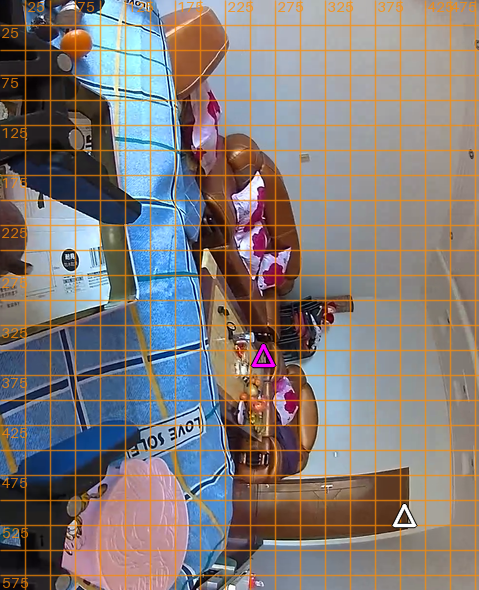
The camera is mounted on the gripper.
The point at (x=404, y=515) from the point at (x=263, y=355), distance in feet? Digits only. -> 10.1
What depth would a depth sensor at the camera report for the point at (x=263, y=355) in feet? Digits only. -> 9.7
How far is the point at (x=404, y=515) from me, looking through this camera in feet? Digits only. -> 9.0
